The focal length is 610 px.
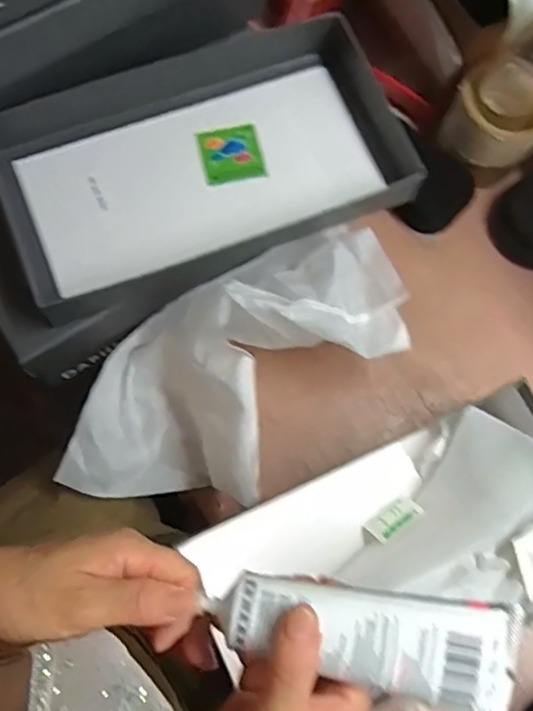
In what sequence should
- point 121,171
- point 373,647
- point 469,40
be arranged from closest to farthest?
point 373,647
point 121,171
point 469,40

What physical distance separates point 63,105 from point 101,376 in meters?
0.21

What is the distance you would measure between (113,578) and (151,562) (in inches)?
0.82

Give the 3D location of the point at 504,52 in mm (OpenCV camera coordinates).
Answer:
(209, -265, 552)

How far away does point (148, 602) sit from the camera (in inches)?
11.60

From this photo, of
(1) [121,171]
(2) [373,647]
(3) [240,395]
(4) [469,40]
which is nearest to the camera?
(2) [373,647]

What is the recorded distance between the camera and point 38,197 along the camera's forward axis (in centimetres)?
49.0

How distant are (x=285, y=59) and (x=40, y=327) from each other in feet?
1.00

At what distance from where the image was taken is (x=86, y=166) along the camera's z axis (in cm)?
50.1

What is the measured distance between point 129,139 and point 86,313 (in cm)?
15.6

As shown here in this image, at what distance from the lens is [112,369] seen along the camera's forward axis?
50.1 centimetres

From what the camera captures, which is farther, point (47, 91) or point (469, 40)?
point (469, 40)

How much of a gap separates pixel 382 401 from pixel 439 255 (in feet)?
0.56

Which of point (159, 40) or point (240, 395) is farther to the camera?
point (159, 40)

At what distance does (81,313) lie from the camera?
45.8 centimetres

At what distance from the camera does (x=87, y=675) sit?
0.859 feet

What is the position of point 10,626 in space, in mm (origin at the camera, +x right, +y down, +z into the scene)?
(-124, 132, 289)

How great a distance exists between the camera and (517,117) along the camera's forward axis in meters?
0.58

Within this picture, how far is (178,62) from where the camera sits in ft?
1.65

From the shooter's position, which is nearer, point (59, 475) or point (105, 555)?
point (105, 555)

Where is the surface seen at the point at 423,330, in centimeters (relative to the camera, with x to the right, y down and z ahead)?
(14.5, -2.2, 56.9)

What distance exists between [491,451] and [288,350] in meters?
0.19

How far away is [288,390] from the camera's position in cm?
52.4
